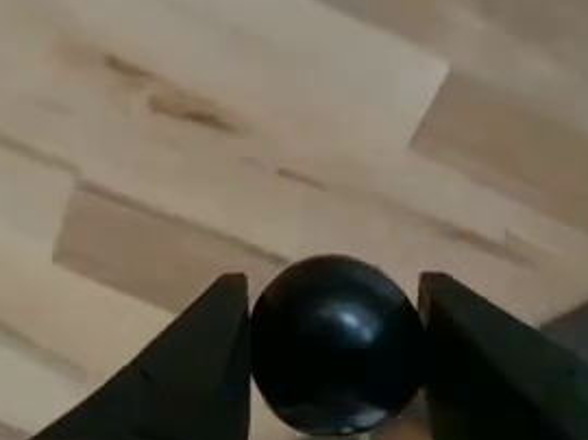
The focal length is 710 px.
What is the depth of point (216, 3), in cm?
22.9
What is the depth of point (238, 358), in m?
0.083
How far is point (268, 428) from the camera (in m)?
0.295
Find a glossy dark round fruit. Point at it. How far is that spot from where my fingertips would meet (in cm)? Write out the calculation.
Where the fingertips would meet: at (344, 304), depth ≈ 10.9 cm
Glossy dark round fruit: at (336, 323), depth ≈ 9.3 cm
Ahead = object depth − fingertip depth = 9.3 − 10.9 = -1.6 cm
Right of the fingertips ≈ -0.3 cm
Down from the fingertips ≈ 0.0 cm
Straight-line distance = √(ahead² + right² + down²) = √((-1.6)² + (-0.3)² + 0.0²) = 1.6 cm
